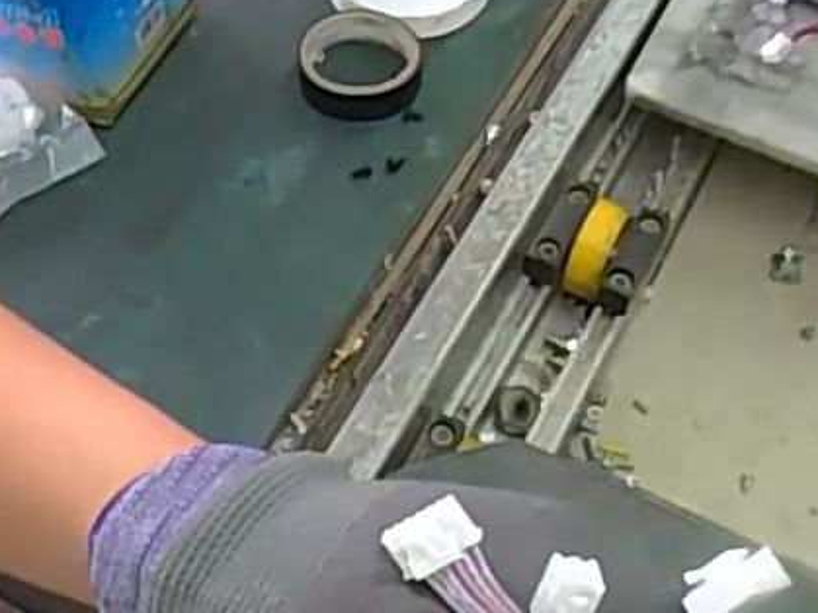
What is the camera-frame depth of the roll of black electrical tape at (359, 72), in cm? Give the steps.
Opposite edges: (296, 64), (423, 64)
Actual size across the line of sight ≈ 6.1 cm
Size in the image = 423 − 296 = 127 px
Focal length ≈ 1140 px
Depth = focal length × actual size / size in the image = 1140 × 6.1 / 127 = 54.8 cm
